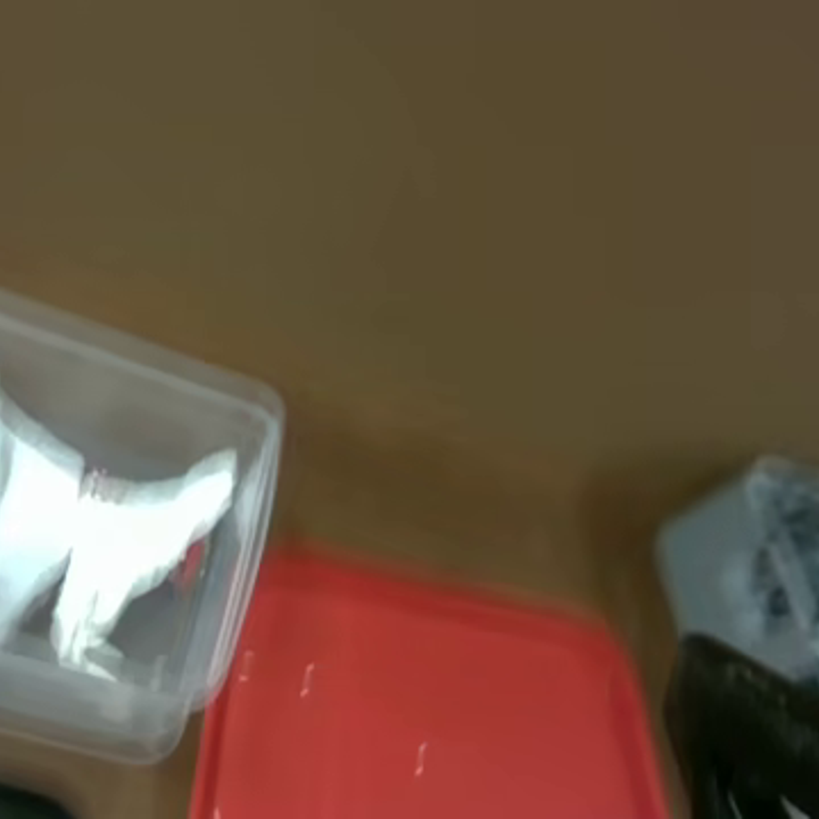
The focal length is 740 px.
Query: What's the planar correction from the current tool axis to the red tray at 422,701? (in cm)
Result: Aligning the claw with the red tray at 422,701 in the tool frame takes 7cm to the right and 30cm down.
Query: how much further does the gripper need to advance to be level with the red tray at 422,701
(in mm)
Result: The red tray at 422,701 is 267mm ahead.
